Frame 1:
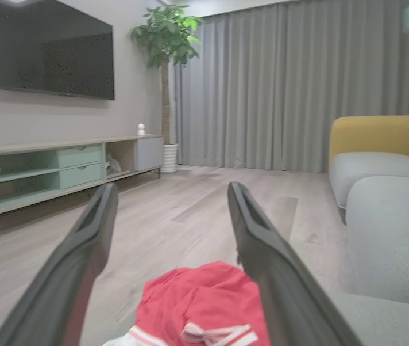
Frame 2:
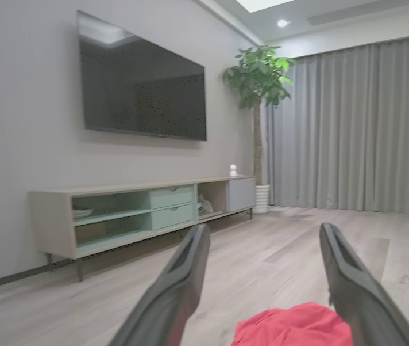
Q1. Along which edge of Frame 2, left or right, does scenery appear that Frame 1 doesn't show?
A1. left

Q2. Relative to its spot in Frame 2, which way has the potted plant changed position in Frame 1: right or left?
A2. left

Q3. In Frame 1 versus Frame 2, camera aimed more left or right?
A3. right

